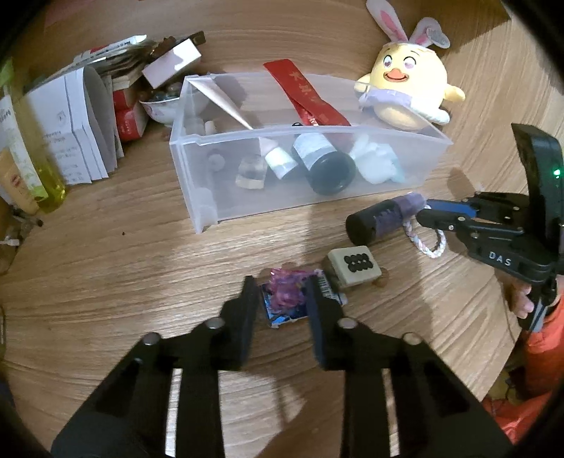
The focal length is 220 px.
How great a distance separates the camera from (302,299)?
0.12m

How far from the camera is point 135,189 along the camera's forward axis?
0.18 meters

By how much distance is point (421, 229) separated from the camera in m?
0.18

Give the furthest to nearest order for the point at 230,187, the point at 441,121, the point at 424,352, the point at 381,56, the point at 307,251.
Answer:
the point at 381,56, the point at 441,121, the point at 307,251, the point at 230,187, the point at 424,352

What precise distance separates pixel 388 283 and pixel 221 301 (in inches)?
4.72

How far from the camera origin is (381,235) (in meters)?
0.15

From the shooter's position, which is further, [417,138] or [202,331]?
[417,138]

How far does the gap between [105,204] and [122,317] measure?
4.79 inches

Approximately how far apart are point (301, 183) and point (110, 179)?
0.688 ft

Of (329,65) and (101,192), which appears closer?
(101,192)

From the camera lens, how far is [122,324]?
4.10 inches

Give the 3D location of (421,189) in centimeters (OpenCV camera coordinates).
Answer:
(17.4, -4.8, 22.7)

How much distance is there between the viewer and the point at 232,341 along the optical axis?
70 mm

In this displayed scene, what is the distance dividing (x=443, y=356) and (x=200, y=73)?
1.490 ft

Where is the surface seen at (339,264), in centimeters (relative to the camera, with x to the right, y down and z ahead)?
(3.5, 2.2, 12.5)

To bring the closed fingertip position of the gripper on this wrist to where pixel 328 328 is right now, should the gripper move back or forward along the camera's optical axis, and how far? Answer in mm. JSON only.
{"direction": "back", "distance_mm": 54}

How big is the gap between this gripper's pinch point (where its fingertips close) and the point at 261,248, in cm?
3.4

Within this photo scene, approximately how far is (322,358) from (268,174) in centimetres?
11.2

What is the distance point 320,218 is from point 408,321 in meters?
0.11

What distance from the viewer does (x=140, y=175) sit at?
190mm

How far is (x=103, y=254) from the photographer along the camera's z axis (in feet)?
0.43

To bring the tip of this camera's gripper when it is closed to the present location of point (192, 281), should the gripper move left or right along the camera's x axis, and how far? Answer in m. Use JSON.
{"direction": "left", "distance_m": 0.059}

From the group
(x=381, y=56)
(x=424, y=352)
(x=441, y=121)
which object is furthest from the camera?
(x=381, y=56)

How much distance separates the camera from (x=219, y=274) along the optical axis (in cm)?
13.8

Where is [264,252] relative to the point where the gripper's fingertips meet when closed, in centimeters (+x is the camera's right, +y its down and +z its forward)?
(-1.2, -1.7, 2.2)

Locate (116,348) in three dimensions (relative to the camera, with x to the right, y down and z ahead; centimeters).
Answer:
(-10.7, 7.9, 9.3)
